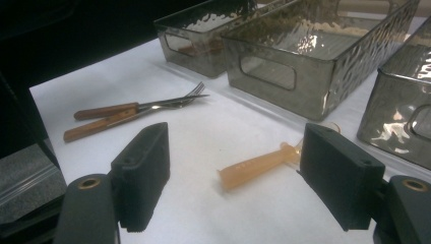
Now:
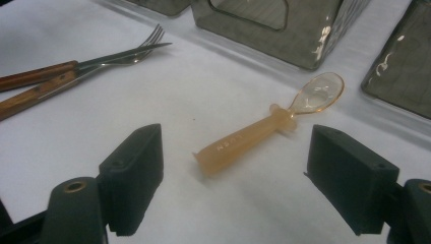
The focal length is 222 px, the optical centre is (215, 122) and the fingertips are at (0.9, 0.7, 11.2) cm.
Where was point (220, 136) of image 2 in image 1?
[239, 161]
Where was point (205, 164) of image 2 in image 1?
[225, 179]
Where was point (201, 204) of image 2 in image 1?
[219, 211]
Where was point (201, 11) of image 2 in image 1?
[234, 75]
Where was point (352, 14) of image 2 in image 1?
[349, 82]
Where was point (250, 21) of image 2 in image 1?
[270, 83]
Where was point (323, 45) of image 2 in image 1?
[325, 102]
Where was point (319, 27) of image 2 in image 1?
[320, 89]
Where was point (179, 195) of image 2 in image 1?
[202, 203]
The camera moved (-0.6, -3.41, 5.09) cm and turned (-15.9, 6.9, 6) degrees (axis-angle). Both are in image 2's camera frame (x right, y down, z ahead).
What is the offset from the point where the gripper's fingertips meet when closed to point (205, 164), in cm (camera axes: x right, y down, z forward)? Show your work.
Same point in image 1: (225, 179)
Lens distortion: small
With the camera's turn undone = (225, 179) rotated by (15.9, -6.9, -6) degrees = (201, 116)
Shift in y = 116 - 164 = -48 px
Pixels from centre = 116 - 122 = -6 px
Depth = (focal length × move down - pixels from centre × move ahead) / shift = (222 × (-3.41) - (-6) × 5.09) / (-48) = (-757.02 - (-30.54)) / (-48) = -726.48 / (-48) = 15.1 cm
Right of the camera = (x - centre x) × depth / focal length = (205 - 215) × 15.1 / 222 = -0.7 cm
Down from the camera = (y - centre y) × depth / focal length = (164 - 122) × 15.1 / 222 = 2.9 cm
From the fingertips = (right, down, depth) - fingertips = (-0.7, 2.9, 15.1) - (0.9, 0.7, 11.2) = (-1.6, 2.2, 3.9) cm
Between the fingers? no
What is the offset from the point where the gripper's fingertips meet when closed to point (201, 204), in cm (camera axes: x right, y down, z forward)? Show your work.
Same point in image 1: (219, 211)
Lens distortion: small
With the camera's turn undone = (219, 211) rotated by (15.9, -6.9, -6) degrees = (198, 146)
Shift in y = 146 - 204 = -58 px
Pixels from centre = 146 - 122 = 24 px
Depth = (focal length × move down - pixels from centre × move ahead) / shift = (222 × (-3.41) - 24 × 5.09) / (-58) = (-757.02 - 122.16) / (-58) = -879.18 / (-58) = 15.2 cm
Right of the camera = (x - centre x) × depth / focal length = (201 - 215) × 15.2 / 222 = -1.0 cm
Down from the camera = (y - centre y) × depth / focal length = (204 - 122) × 15.2 / 222 = 5.6 cm
From the fingertips = (right, down, depth) - fingertips = (-1.0, 5.6, 15.2) - (0.9, 0.7, 11.2) = (-1.9, 4.9, 4.0) cm
Between the fingers? no
